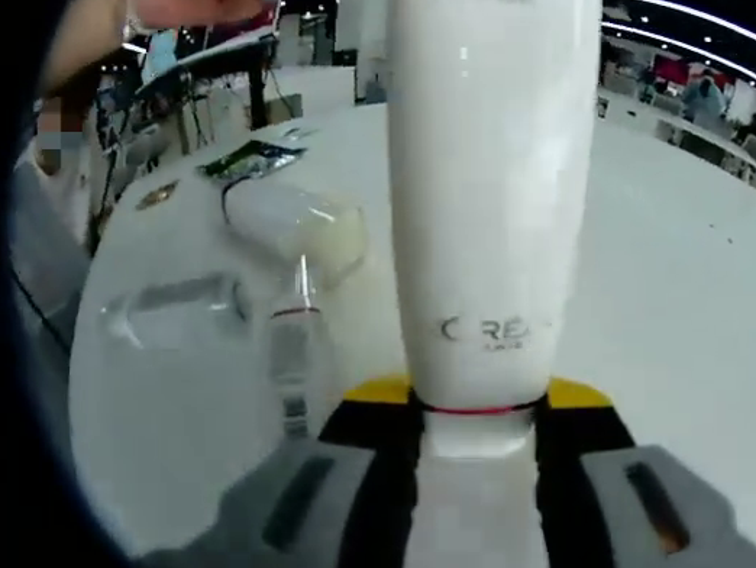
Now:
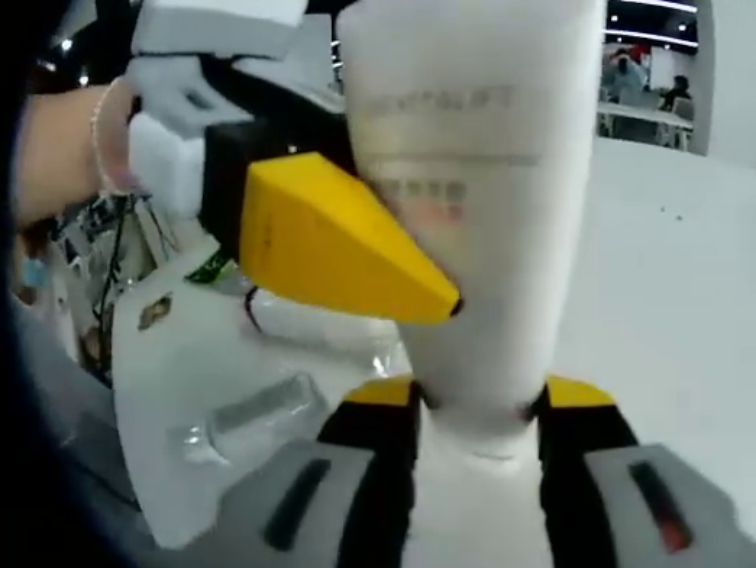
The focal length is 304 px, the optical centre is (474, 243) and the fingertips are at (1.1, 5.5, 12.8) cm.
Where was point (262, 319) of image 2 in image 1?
[232, 211]
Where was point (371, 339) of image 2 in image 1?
[313, 252]
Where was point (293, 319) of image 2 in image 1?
[254, 214]
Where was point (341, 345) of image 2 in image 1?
[287, 251]
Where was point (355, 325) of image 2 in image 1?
[303, 231]
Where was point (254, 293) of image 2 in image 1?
[234, 184]
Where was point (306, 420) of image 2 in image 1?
[218, 323]
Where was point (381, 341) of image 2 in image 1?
[327, 258]
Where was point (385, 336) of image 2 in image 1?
[335, 255]
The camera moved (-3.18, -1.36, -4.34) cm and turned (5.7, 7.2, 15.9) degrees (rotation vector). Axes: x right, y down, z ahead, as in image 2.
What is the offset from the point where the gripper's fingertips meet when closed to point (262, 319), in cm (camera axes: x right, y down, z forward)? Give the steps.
Same point in image 1: (232, 211)
Lens distortion: too large to triangulate
Depth ≈ 19.0 cm
Right of the camera ≈ -16.6 cm
Down from the camera ≈ 6.0 cm
Offset = (right, down, depth) − fingertips = (-16.6, 6.0, 19.0) − (1.1, 5.5, 12.8) = (-17.7, 0.5, 6.2) cm
Would the fingertips close on that exact spot? no
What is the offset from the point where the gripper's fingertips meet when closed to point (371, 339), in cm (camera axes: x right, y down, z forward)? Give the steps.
Same point in image 1: (313, 252)
Lens distortion: large, but it mostly cancels out here
Corrected for the turn = (313, 252) rotated by (-5.7, -7.2, -15.9) degrees = (272, 338)
Shift in x = 272 − 371 = -99 px
Pixels from centre = 272 − 474 = -202 px
Depth = (focal length × move right − pixels from centre × move ahead) / shift = (304 × (-3.18) − (-202) × (-4.34)) / (-99) = (-966.72 − 876.68) / (-99) = -1843.4 / (-99) = 18.6 cm
Right of the camera ≈ -6.8 cm
Down from the camera ≈ 6.4 cm
Offset = (right, down, depth) − fingertips = (-6.8, 6.4, 18.6) − (1.1, 5.5, 12.8) = (-7.9, 0.9, 5.8) cm
Would the fingertips close on that exact spot? no
